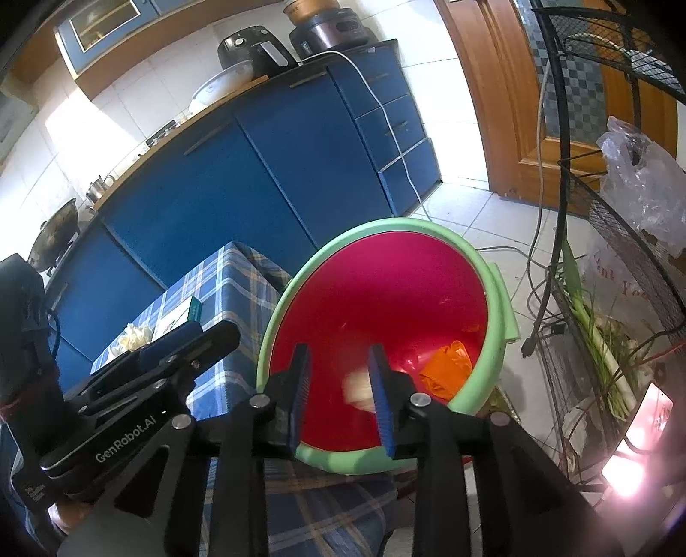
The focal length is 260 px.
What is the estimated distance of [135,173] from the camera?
1.562 feet

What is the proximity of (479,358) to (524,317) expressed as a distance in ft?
2.222

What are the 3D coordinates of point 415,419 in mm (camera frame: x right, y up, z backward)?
(24, -43, -73)

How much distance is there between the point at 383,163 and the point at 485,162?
1.476 feet

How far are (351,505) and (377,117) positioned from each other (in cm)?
111.8

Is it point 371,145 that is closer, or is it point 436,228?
point 436,228

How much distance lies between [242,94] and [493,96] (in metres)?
0.837

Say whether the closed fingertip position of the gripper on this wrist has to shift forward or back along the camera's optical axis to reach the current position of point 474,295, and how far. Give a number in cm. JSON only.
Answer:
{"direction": "forward", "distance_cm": 10.4}

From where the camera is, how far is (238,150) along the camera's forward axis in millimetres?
643

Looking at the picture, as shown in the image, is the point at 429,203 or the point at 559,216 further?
the point at 429,203

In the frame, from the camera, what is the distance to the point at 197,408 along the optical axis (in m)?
0.203

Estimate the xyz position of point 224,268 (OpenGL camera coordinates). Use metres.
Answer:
(-0.173, 0.022, -0.363)

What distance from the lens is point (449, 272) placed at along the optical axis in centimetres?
26.4

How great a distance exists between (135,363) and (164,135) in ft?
2.616

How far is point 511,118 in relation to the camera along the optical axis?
661 mm

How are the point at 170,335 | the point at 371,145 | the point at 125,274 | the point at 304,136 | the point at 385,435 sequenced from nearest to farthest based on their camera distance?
the point at 385,435 → the point at 170,335 → the point at 125,274 → the point at 304,136 → the point at 371,145

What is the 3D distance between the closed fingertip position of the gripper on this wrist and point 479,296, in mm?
144

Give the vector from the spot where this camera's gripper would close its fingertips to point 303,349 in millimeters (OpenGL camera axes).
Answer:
(-18, 7, 15)

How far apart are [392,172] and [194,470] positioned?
1136 millimetres

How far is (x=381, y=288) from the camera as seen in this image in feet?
1.131

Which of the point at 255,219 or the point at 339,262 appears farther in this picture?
the point at 255,219

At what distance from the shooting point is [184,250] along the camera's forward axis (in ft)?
2.140

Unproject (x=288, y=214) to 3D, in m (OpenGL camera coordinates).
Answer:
(-0.168, 0.224, -0.825)

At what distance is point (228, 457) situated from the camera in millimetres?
52

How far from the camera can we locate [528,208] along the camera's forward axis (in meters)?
0.884

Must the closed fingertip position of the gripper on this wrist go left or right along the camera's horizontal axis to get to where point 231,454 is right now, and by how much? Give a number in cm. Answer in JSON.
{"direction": "left", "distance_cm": 2.9}

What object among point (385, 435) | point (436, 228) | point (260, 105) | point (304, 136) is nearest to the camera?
point (385, 435)
